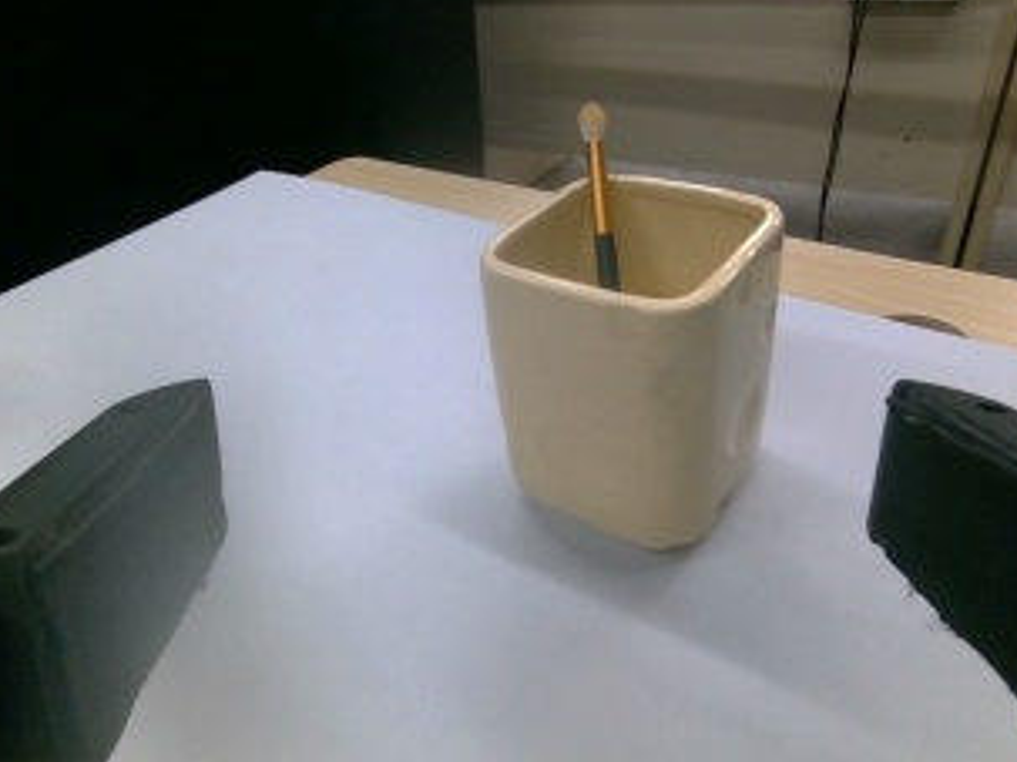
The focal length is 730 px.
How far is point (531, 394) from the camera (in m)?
0.252
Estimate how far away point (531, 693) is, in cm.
23.4
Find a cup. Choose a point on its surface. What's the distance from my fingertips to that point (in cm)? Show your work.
Where the fingertips would meet: pixel (539, 403), depth ≈ 11.2 cm
Cup: pixel (636, 391), depth ≈ 22.1 cm
Forward = object depth − fingertip depth = 22.1 − 11.2 = 10.9 cm
Right of the fingertips ≈ 3.8 cm
Down from the fingertips ≈ 0.3 cm
Straight-line distance = √(forward² + right² + down²) = √(10.9² + 3.8² + 0.3²) = 11.5 cm
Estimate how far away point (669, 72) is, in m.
1.485
